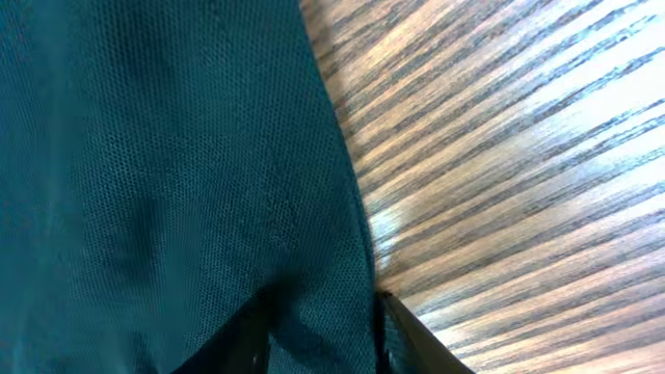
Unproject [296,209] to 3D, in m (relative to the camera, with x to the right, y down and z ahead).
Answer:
(-0.008, 0.005, 0.078)

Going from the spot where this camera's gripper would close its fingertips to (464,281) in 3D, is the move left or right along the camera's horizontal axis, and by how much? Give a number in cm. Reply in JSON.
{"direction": "right", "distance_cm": 3.5}

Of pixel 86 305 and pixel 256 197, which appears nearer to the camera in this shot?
pixel 256 197

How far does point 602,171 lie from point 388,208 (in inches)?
1.76

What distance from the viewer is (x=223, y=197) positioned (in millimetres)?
80

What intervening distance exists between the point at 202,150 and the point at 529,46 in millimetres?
69

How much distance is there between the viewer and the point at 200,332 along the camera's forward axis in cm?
9.8

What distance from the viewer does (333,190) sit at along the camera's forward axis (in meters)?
0.08

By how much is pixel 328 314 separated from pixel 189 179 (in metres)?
0.05

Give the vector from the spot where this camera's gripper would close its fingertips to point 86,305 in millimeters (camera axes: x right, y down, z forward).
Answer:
(-75, 3, 9)

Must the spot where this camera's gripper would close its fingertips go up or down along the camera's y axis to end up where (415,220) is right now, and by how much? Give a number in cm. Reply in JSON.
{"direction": "up", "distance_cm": 2.7}

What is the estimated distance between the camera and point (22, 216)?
3.70 inches

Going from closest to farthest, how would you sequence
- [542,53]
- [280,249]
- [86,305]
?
1. [542,53]
2. [280,249]
3. [86,305]

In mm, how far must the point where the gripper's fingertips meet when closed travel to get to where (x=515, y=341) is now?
54

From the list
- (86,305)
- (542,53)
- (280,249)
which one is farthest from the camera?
(86,305)

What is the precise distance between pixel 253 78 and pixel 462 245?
62mm

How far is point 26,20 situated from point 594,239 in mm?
132

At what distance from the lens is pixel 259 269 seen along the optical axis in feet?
0.28

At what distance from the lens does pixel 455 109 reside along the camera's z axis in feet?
0.22

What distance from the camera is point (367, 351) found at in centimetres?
9.2

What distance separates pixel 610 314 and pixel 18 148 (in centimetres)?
15.6

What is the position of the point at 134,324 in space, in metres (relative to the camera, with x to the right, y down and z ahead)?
(-0.062, 0.044, 0.106)

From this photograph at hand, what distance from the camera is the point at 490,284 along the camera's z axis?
0.09m

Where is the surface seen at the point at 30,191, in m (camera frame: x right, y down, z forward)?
(-0.079, 0.002, 0.089)

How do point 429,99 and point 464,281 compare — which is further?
point 464,281

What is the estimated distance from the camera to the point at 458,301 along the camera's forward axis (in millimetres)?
91

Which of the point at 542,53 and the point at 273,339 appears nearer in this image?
the point at 542,53
